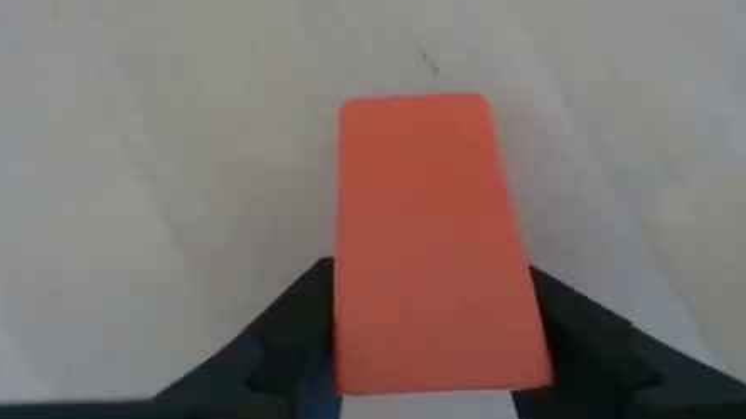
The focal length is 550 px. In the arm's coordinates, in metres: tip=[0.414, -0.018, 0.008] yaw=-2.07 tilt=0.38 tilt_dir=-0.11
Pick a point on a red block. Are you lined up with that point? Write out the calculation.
Red block: pixel (426, 246)
Going straight down, the gripper lands at: (426, 286)
Error right in the picture ≈ 0.001 m
Error up in the picture ≈ 0.011 m
Picture right, in the arm's axes = (cos(yaw), sin(yaw)) = (cos(-2.07), sin(-2.07)) = (-0.479, -0.878)
Picture up, in the arm's axes = (-sin(yaw), cos(yaw)) = (0.878, -0.479)
Move = error right * picture right + error up * picture up = 0.001 * (-0.479, -0.878) + 0.011 * (0.878, -0.479) = (0.009, -0.006) m
Target = tip + move = (0.414, -0.018) + (0.009, -0.006) = (0.423, -0.024) m
Length of the move = sqrt(0.009^2 + (-0.006)^2) = 0.011 m
Lined up (within 0.02 m)? 0.011 < 0.02, so yes
